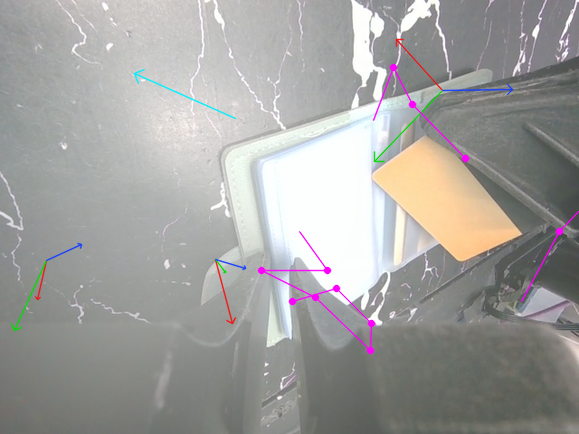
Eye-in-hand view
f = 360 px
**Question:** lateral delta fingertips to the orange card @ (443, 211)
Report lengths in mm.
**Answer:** 82 millimetres right.

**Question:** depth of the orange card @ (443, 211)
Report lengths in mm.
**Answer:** It's roughly 178 millimetres from the lens.

